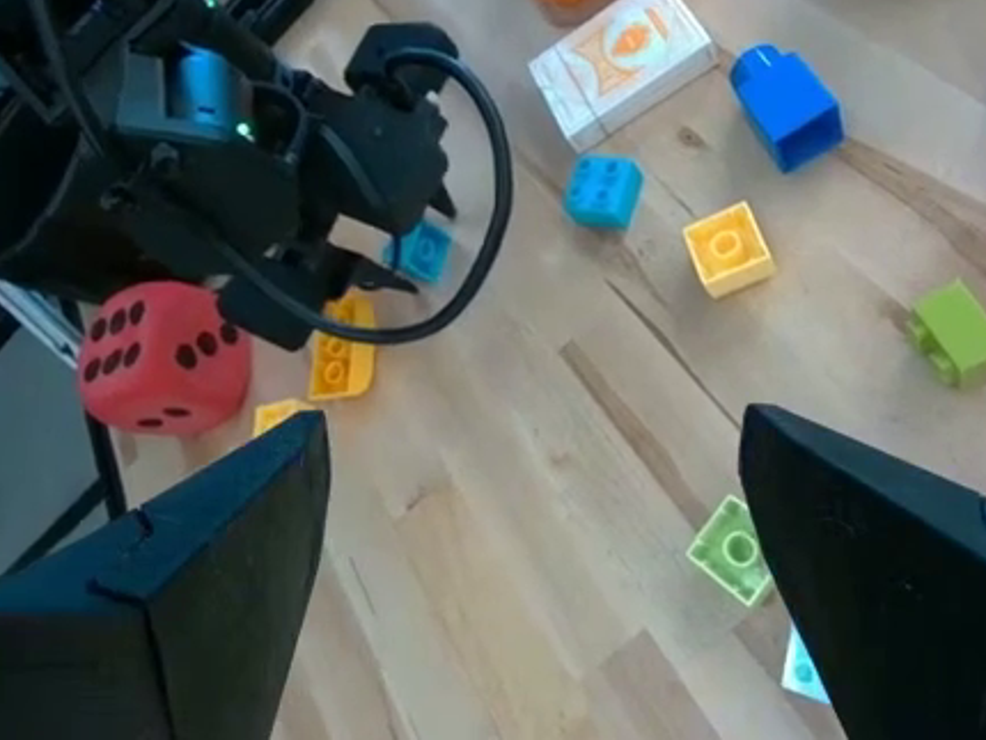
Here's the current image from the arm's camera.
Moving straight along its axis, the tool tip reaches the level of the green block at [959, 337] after 0.161 m.
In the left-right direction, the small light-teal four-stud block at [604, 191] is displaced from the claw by 0.053 m right.
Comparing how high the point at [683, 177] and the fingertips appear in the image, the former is higher.
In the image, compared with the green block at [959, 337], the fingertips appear lower.
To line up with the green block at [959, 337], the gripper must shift right.
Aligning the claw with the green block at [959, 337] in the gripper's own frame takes 0.168 m right and 0.047 m down.
